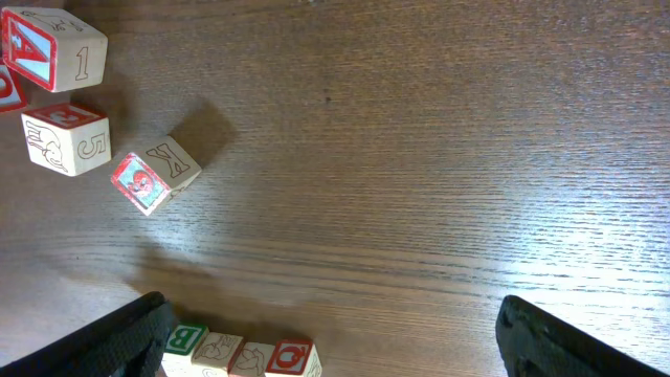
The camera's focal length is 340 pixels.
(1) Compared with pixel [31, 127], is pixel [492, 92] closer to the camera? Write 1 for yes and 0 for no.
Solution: 1
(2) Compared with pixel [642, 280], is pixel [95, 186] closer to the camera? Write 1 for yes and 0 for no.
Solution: 0
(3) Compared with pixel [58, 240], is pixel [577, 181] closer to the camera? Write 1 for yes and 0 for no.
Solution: 1
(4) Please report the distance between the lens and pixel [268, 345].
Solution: I'd say 0.268 metres.
